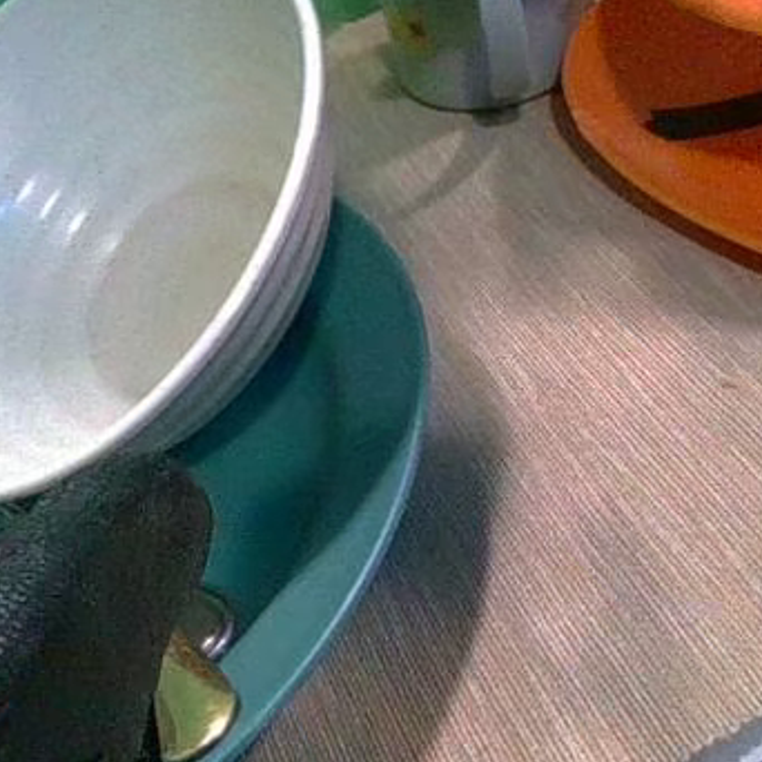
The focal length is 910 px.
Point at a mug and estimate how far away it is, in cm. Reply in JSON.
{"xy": [482, 23], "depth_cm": 26.9}
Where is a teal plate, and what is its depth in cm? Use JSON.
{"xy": [304, 466], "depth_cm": 21.9}
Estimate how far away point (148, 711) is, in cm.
8.8
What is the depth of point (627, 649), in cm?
18.1
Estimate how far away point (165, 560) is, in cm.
9.0
